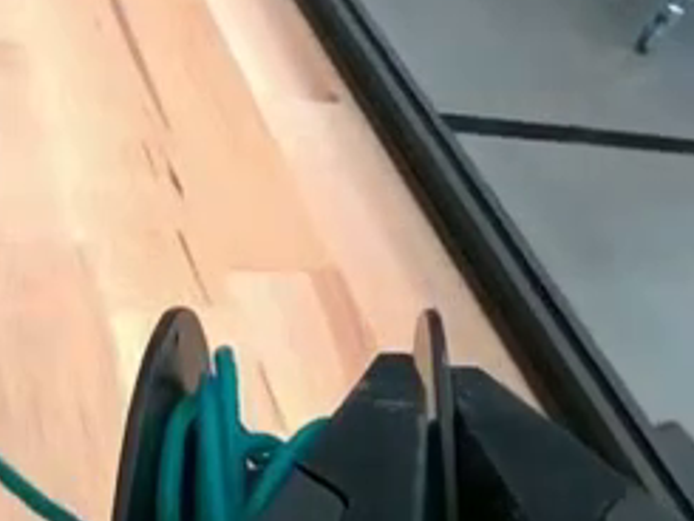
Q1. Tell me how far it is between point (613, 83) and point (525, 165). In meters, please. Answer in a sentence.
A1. From point (613, 83) to point (525, 165) it is 0.68 metres.

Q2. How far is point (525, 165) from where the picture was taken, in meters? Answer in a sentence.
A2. Point (525, 165) has a depth from the camera of 2.04 metres.

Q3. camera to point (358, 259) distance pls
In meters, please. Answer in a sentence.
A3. The distance from the camera to point (358, 259) is 0.34 metres.

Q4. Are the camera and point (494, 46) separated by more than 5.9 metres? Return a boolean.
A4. False

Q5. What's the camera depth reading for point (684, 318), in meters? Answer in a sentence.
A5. The depth at point (684, 318) is 1.84 metres.

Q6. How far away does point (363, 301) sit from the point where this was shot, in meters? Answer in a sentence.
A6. The estimated depth of point (363, 301) from the camera is 0.32 metres.

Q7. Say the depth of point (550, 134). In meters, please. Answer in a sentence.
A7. The depth of point (550, 134) is 2.20 metres.

